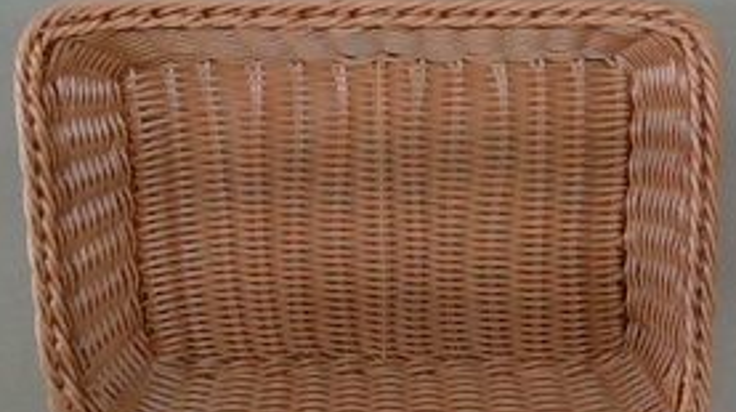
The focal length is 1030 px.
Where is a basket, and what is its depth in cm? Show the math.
Location: (341, 229)
Edge pixels: (30, 231), (713, 231)
Size in the image = 713 − 30 = 683 px
Physical size ≈ 34.0 cm
Depth = focal length × physical size / size in the image = 1030 × 34.0 / 683 = 51.3 cm
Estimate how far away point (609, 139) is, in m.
0.561
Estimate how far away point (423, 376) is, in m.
0.579
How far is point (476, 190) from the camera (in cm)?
56.6
